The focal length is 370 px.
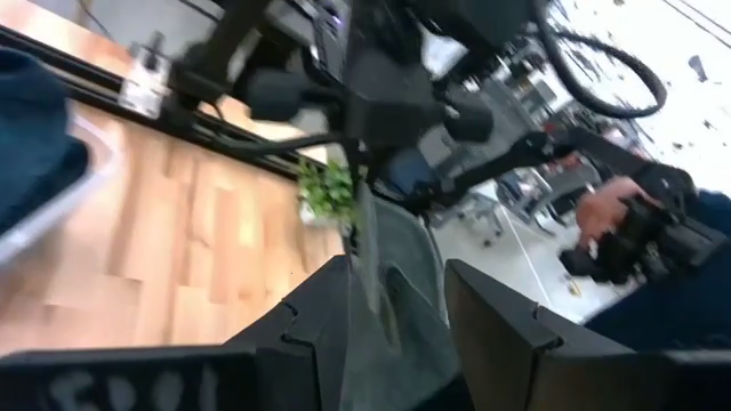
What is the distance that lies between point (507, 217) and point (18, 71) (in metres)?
3.724

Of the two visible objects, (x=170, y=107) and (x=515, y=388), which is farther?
(x=170, y=107)

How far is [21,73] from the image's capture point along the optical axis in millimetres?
360

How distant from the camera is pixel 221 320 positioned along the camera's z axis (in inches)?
20.51

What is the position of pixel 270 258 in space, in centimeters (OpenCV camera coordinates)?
(-17.0, 8.5, 63.9)

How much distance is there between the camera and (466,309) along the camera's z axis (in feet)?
0.286

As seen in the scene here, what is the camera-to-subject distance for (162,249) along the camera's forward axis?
0.522m

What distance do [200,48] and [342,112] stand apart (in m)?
0.380

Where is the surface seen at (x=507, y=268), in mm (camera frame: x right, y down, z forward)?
(1382, 595, 3672)

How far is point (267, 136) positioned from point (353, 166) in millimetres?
552

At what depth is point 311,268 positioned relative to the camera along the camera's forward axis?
0.689 m

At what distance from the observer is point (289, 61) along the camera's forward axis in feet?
3.131

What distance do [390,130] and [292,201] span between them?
53.0 cm

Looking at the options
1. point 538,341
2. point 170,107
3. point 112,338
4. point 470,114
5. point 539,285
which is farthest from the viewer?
point 539,285

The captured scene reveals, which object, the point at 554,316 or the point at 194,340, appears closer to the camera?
the point at 554,316

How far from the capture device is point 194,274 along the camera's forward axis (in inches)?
21.00

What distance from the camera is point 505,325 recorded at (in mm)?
69
